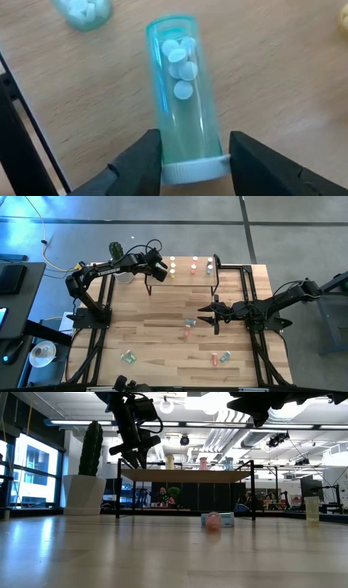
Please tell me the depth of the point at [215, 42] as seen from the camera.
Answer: 12.8 cm
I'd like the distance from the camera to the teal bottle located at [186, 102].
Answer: 10.8 cm
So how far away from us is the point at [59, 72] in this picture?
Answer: 12.4 cm
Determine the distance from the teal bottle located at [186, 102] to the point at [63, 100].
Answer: 5.4 cm
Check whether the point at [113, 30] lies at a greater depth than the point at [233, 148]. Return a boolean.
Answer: true
